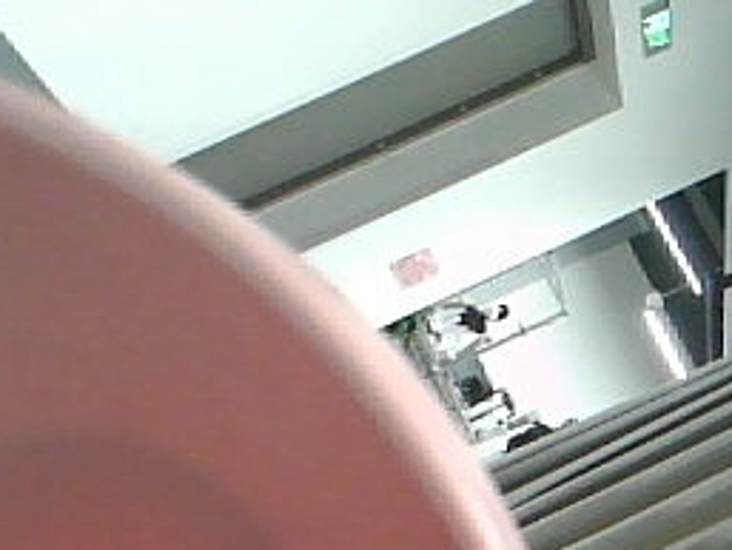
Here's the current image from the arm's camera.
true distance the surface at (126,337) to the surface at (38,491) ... 2.7 cm.
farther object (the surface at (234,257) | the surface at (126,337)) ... The surface at (126,337).
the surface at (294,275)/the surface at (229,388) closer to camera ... The surface at (294,275).
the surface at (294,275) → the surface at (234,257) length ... 0.5 cm.
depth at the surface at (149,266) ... 12.9 cm.
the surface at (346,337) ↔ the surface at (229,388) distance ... 4.1 cm.
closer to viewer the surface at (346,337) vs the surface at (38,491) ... The surface at (346,337).
